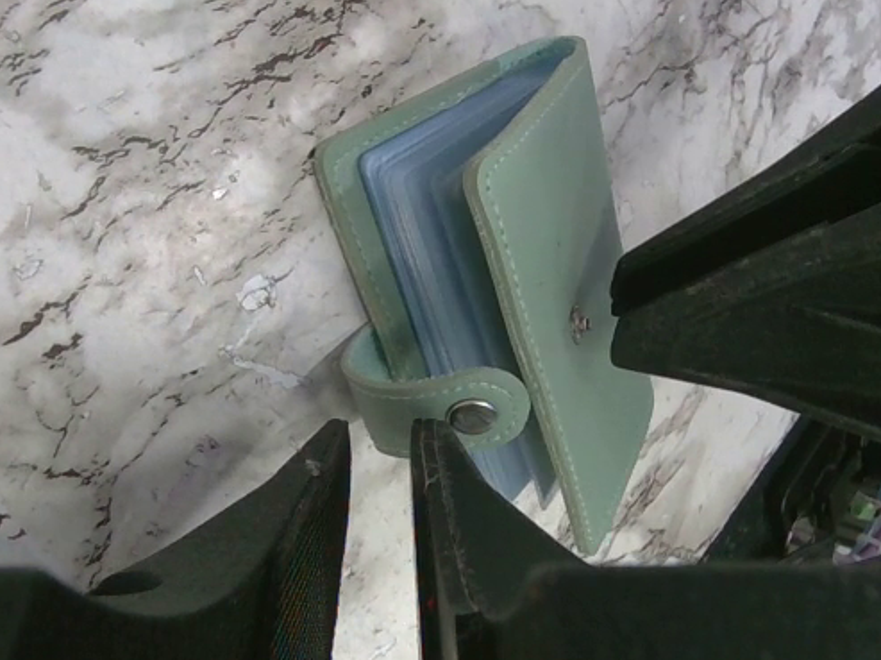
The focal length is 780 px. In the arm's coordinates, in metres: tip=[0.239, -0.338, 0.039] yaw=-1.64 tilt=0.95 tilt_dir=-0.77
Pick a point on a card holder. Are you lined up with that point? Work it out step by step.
Card holder: at (492, 256)
Where the gripper would land if it went straight down: (300, 405)
Gap right in the image: about 0.021 m
Gap up in the image: about 0.034 m
Image right, in the arm's axes = (cos(yaw), sin(yaw)) = (cos(-1.64), sin(-1.64)) = (-0.069, -0.998)
Image up, in the arm's axes = (-sin(yaw), cos(yaw)) = (0.998, -0.069)
Move = gap right * image right + gap up * image up = 0.021 * (-0.069, -0.998) + 0.034 * (0.998, -0.069) = (0.032, -0.023) m
New position = tip + move = (0.239, -0.338) + (0.032, -0.023) = (0.271, -0.361) m
Distance to move = sqrt(0.032^2 + (-0.023)^2) = 0.039 m
Lined up (within 0.02 m)? 0.039 >= 0.02, so no
